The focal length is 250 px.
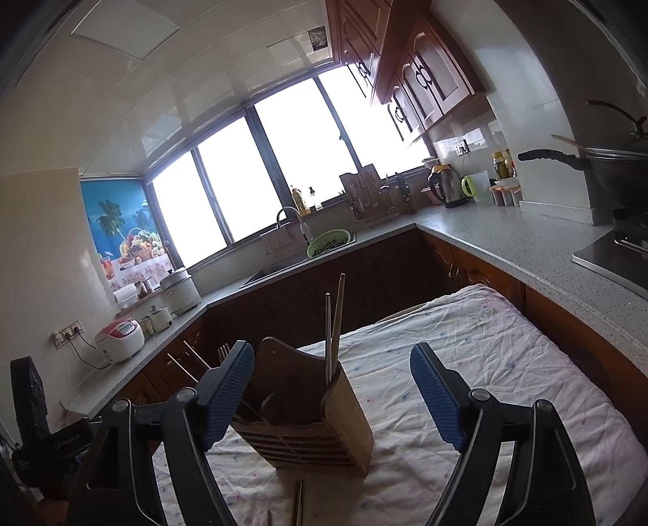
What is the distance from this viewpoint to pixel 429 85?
810mm

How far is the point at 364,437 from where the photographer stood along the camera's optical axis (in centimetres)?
25.5

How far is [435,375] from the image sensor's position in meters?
0.086

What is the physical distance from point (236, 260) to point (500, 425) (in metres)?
2.202

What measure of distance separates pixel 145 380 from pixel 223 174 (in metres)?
1.866

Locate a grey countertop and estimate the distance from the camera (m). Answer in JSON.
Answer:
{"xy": [506, 239], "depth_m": 0.552}

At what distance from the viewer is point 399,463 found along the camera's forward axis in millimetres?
227

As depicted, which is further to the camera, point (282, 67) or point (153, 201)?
point (153, 201)

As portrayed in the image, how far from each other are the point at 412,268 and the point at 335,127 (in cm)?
138.0

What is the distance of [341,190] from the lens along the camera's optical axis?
6.474ft

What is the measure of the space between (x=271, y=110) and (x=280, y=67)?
1.482 ft

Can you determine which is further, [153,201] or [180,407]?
[153,201]

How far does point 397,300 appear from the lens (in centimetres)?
142.7

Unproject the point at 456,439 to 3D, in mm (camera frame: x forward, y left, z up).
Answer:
(62, -42, -54)

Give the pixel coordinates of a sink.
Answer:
(284,267)

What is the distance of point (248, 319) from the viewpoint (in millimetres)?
1552

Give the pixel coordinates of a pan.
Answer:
(616, 162)

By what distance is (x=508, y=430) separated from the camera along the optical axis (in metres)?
0.054

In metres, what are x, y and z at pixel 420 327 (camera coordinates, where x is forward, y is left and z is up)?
(0.477, -0.186, -0.102)

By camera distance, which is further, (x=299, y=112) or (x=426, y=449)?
(x=299, y=112)
